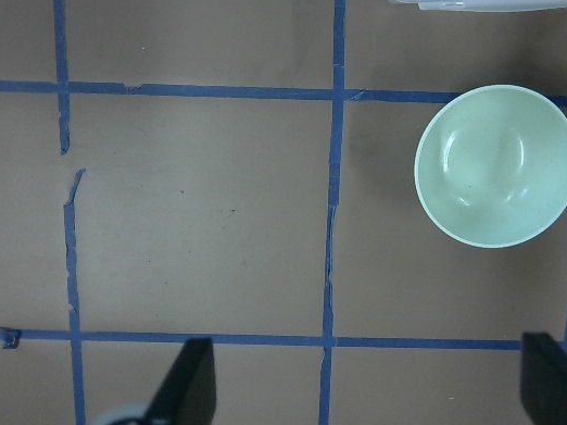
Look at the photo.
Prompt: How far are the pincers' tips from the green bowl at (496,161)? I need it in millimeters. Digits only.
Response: 341

